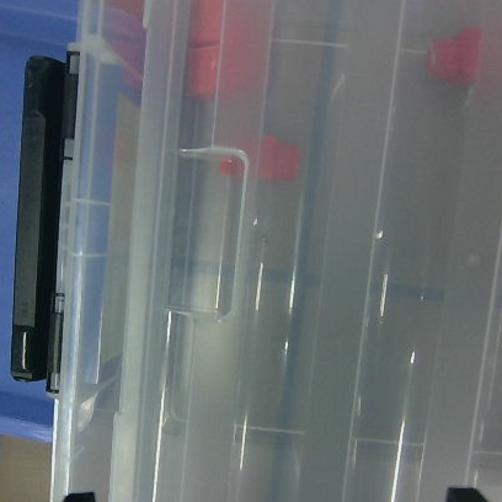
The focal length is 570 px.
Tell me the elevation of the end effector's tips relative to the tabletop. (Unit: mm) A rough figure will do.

304 mm

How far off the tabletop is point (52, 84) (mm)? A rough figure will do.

149 mm

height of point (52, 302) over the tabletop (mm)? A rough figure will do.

158 mm

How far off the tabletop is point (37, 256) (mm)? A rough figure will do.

150 mm

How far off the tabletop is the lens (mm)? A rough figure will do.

457 mm

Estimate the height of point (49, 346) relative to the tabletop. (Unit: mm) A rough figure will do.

159 mm

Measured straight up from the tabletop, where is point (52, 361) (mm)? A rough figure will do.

161 mm

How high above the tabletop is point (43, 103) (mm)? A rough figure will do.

150 mm

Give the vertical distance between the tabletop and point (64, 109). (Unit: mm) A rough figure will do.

158 mm

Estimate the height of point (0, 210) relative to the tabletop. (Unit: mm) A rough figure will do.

0 mm

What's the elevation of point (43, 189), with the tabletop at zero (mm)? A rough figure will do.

150 mm

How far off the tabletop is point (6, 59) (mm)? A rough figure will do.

0 mm

